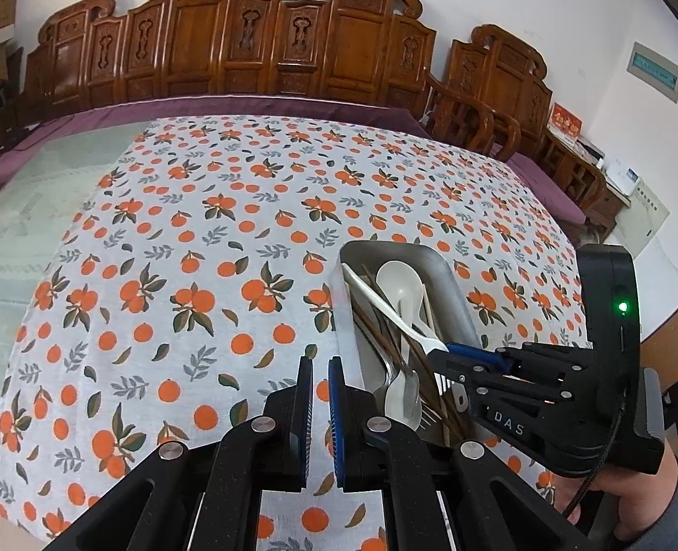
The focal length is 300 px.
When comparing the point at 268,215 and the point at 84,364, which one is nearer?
the point at 84,364

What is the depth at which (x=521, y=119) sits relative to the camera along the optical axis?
1.273 meters

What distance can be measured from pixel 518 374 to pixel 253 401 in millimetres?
214

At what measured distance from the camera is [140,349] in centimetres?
23.0

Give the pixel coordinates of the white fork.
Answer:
[392, 315]

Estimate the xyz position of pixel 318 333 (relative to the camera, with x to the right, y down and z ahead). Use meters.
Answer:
(-0.020, 0.056, 0.287)

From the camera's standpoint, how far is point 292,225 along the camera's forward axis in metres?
0.380

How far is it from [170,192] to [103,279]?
0.174 metres

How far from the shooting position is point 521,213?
58.4cm

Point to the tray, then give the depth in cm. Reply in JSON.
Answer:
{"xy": [458, 297], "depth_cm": 29.0}

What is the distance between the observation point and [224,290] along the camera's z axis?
294 millimetres

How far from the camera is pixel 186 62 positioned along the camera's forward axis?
0.931m

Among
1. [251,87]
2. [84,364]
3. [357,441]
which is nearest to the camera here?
[357,441]

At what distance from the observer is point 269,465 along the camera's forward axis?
0.210 feet

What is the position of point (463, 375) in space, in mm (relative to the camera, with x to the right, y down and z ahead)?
(84, 65, 181)

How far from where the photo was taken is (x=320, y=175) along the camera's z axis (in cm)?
47.6

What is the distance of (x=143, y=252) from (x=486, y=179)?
724 mm

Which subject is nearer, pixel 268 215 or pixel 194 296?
pixel 194 296

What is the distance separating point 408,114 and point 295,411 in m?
1.391

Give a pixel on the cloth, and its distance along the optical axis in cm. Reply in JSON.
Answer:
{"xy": [176, 253], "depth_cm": 31.4}
